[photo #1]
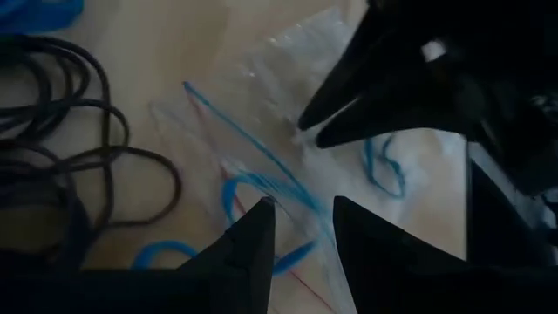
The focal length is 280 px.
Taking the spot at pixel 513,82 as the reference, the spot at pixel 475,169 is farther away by 9.6 inches.
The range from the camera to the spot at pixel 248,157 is 5.6 inches.
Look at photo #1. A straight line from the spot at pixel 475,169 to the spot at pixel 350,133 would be 11.8 inches long.
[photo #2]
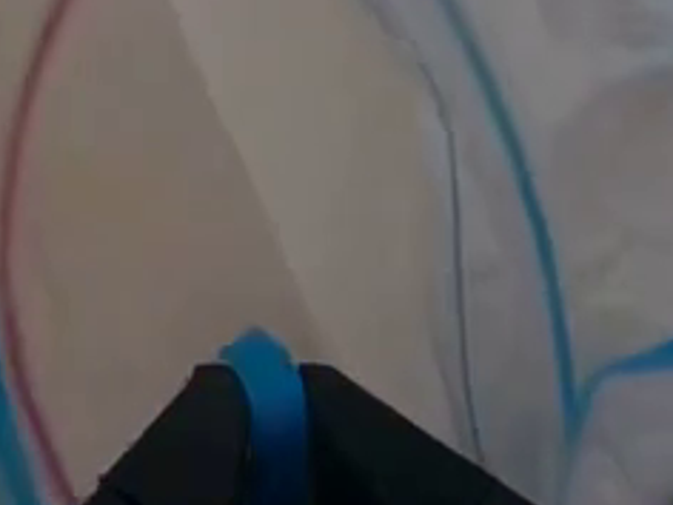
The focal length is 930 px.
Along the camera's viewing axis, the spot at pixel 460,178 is 7.5 inches out.
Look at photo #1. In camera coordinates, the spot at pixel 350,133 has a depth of 6.1 inches.
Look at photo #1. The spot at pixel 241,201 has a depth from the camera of 5.4 inches.
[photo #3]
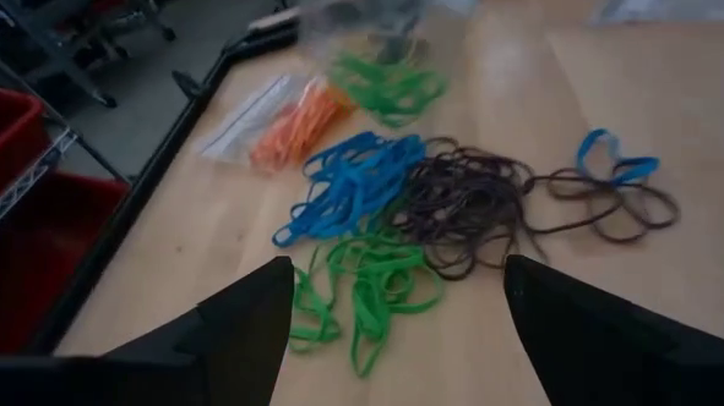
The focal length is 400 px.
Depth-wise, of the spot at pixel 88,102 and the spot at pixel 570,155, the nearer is the spot at pixel 570,155.
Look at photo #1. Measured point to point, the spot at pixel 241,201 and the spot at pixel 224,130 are 1.4 inches apart.
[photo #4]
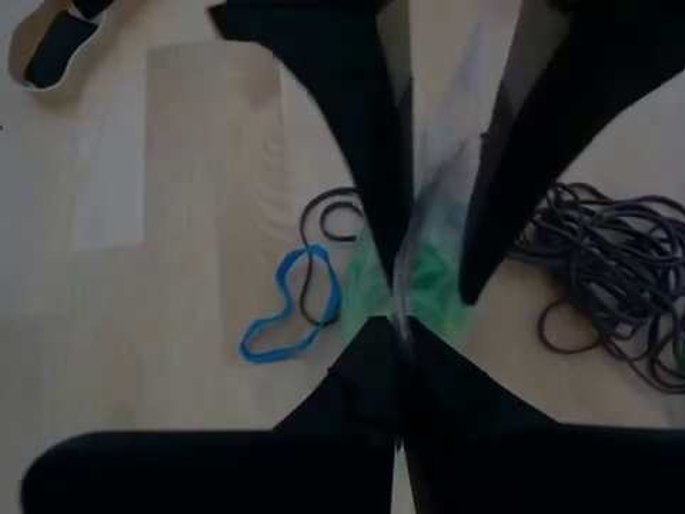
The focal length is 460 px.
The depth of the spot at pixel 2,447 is 9.2 inches.
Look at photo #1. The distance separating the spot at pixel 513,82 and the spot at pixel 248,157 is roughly 4.8 inches.
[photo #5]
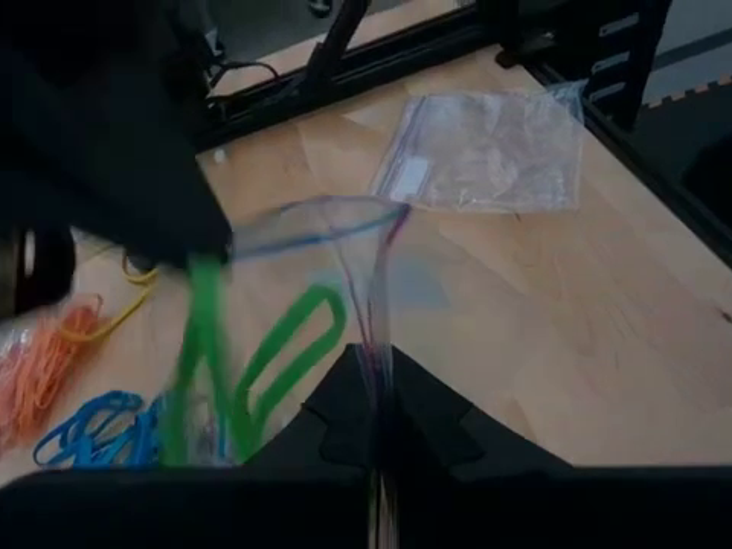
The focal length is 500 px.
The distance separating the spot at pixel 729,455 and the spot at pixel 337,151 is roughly 15.6 inches.
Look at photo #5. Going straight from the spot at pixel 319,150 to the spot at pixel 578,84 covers 10.1 inches.
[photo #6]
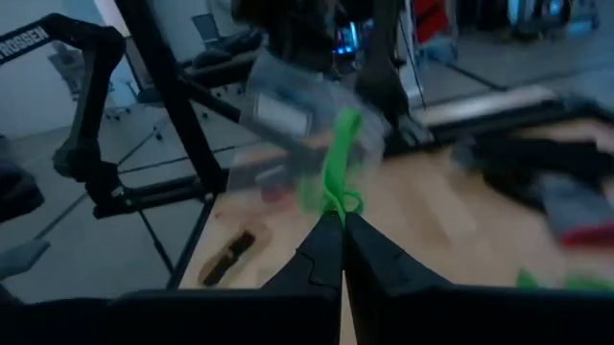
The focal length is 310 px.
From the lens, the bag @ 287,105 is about 11.2 inches away.
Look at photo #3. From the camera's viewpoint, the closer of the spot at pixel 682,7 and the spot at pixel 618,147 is the spot at pixel 618,147.
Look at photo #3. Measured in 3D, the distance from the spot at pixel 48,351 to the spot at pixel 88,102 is 142.9 inches.
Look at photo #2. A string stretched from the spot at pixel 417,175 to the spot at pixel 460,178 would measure 0.3 inches.
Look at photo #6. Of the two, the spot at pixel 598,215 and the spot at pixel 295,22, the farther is the spot at pixel 598,215.
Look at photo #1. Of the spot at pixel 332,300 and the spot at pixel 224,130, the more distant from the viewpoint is the spot at pixel 332,300.
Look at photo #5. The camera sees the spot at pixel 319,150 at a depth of 20.6 inches.
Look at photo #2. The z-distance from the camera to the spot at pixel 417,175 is 7.5 inches.
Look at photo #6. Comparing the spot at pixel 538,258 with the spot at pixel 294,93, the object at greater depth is the spot at pixel 538,258.
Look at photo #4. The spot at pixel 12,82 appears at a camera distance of 11.9 inches.
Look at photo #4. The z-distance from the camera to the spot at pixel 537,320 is 9.4 inches.
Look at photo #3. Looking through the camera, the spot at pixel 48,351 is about 13.8 inches away.
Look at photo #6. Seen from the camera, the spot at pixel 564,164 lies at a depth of 17.0 inches.
